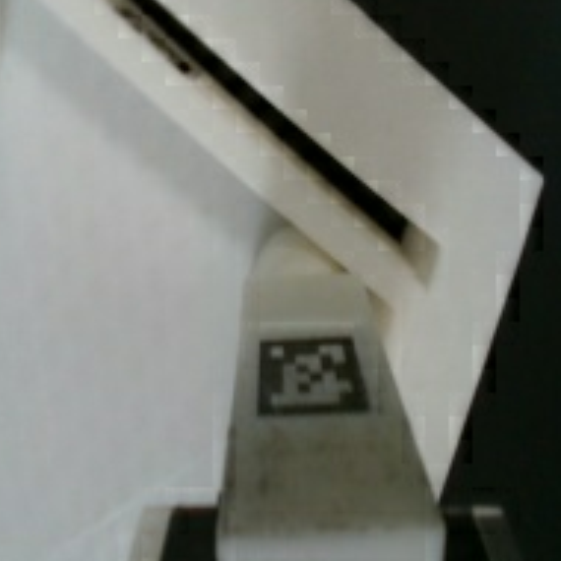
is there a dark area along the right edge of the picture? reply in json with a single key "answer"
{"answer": "yes"}

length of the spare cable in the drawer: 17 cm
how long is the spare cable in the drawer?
The spare cable in the drawer is 17 cm long.

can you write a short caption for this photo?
A gripper finger with a square black-and-white marker reaches up to a pale object that has a long dark slot.

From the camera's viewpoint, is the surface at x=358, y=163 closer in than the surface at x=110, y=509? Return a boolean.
True

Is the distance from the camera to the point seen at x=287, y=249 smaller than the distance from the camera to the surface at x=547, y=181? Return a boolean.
True

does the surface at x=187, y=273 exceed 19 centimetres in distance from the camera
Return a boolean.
False

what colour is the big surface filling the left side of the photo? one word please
white

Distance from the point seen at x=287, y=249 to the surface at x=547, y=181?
Around 8.6 centimetres.

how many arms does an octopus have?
An octopus has eight arms.

